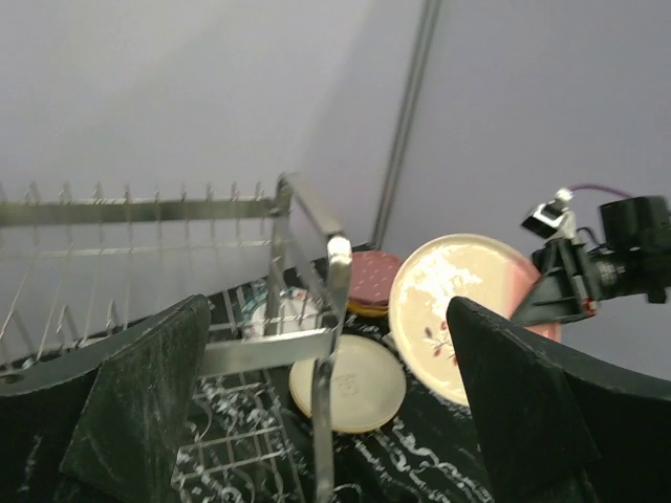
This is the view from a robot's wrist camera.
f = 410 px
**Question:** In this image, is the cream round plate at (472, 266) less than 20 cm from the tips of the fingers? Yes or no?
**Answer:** no

